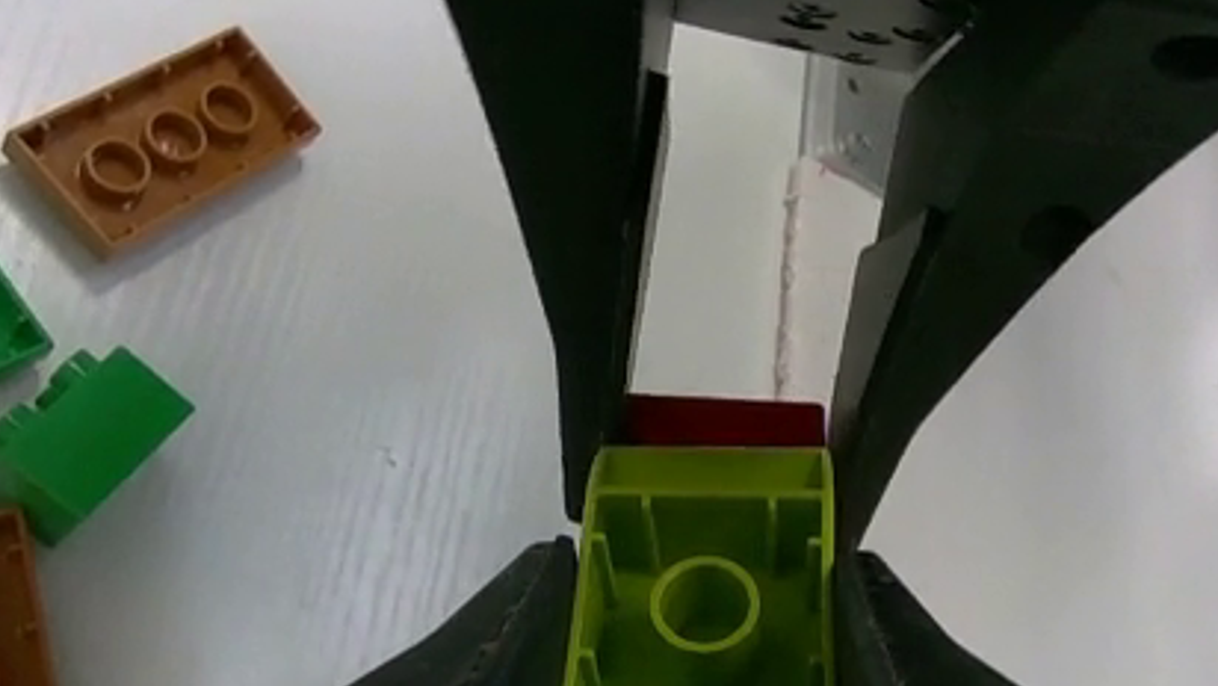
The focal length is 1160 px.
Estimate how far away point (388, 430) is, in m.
0.297
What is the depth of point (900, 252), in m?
0.145
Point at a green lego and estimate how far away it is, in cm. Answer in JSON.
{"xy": [51, 459], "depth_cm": 21.8}
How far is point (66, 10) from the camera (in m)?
0.271
